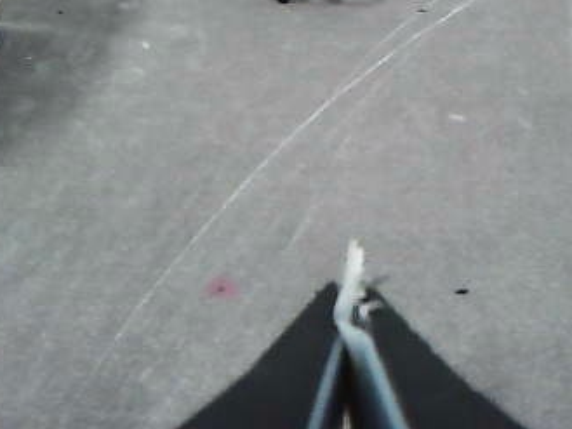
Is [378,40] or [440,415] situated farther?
[378,40]

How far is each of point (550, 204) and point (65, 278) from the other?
0.192 meters

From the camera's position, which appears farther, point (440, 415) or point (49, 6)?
point (49, 6)

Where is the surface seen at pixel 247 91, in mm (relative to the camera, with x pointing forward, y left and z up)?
(401, 20, 63)

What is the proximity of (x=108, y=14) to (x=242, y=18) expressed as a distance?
8.1 cm

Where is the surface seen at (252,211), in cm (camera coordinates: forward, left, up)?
(32.5, 1.4, 0.2)

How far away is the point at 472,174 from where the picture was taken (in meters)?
0.335

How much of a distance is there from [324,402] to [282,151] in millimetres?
267

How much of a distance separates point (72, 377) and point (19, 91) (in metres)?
0.197

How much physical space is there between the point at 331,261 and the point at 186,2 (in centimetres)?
25.3

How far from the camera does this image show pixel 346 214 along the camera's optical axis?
0.321m

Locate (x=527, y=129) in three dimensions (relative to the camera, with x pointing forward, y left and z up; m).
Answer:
(0.360, -0.114, 0.040)

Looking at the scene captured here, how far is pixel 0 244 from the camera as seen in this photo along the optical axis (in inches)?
12.53

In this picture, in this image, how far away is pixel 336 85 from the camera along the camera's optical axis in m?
0.400

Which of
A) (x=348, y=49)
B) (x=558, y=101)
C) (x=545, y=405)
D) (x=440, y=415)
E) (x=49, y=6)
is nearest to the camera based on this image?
(x=440, y=415)

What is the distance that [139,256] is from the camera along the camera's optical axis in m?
0.308

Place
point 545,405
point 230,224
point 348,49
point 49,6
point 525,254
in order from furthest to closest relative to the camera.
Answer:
point 49,6 > point 348,49 > point 230,224 > point 525,254 > point 545,405

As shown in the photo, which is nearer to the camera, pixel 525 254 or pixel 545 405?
pixel 545 405

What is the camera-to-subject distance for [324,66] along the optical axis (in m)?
0.417

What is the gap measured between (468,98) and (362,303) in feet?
0.940

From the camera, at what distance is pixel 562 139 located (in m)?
0.351

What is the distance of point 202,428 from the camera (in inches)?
3.36

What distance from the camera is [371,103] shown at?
1.266ft
